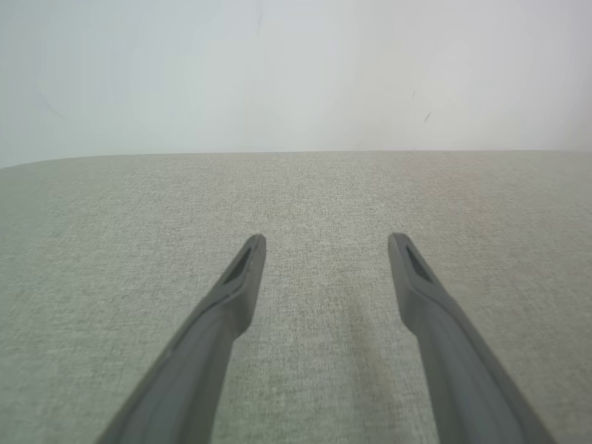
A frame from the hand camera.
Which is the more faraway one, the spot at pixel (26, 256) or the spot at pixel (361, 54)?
spot at pixel (361, 54)

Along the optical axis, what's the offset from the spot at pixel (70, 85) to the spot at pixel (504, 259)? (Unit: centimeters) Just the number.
-27.3

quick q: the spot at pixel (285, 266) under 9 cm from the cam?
nope

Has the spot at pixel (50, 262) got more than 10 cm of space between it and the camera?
yep

